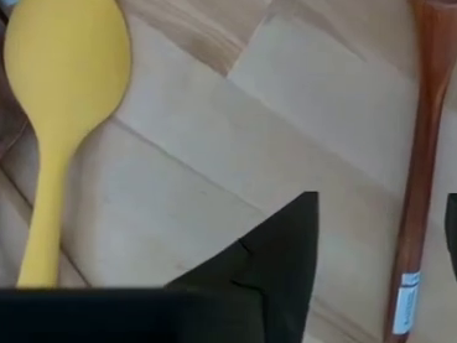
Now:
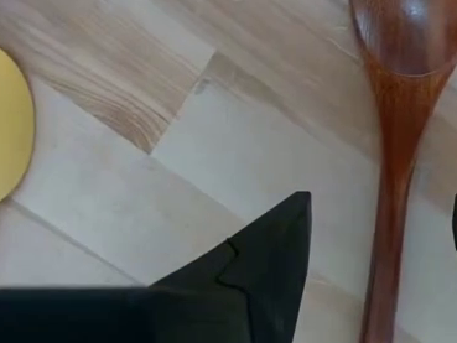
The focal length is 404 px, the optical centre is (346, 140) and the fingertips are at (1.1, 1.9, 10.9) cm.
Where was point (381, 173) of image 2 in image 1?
[420, 91]
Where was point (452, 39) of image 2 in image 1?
out of view
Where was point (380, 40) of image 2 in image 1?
out of view
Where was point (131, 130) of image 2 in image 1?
[210, 57]
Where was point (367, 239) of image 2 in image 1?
[406, 145]
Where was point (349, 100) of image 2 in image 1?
[393, 27]
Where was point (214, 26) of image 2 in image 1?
out of view
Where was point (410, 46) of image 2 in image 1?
out of view
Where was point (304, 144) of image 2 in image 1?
[354, 67]
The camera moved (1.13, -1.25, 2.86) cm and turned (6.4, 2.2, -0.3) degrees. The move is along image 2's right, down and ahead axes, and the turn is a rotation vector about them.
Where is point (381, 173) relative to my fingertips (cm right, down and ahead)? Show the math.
Same point in image 1: (420, 91)
Lens distortion: small
Corrected for the turn = (420, 91) rotated by (-6.4, -2.2, 0.3) degrees = (404, 137)
Parallax in y = 137 − 173 = -36 px
Pixels from centre = 137 − 140 = -3 px
Depth = (focal length × move down − pixels from centre × move ahead) / parallax = (404 × (-1.25) − (-3) × 2.86) / (-36) = (-505 − (-8.58)) / (-36) = -496.42 / (-36) = 13.8 cm
Right of the camera = (x − centre x) × depth / focal length = (381 − 346) × 13.8 / 404 = 1.2 cm
Down from the camera = (y − centre y) × depth / focal length = (173 − 140) × 13.8 / 404 = 1.1 cm
Offset = (right, down, depth) − fingertips = (1.2, 1.1, 13.8) − (1.1, 1.9, 10.9) = (0.1, -0.8, 2.9) cm
Between the fingers? no
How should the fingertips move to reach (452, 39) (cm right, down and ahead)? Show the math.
Same point in image 1: out of view, so can't triangulate
Depth by eye ≈ 11.8 cm
Right of the camera = (x − centre x) × depth / focal length = (452 − 346) × 11.8 / 404 = 3.1 cm
Down from the camera = (y − centre y) × depth / focal length = (39 − 140) × 11.8 / 404 = -3.0 cm
Offset = (right, down, depth) − fingertips = (3.1, -3.0, 11.8) − (1.1, 1.9, 10.9) = (2.0, -4.9, 0.9) cm
Between the fingers? no
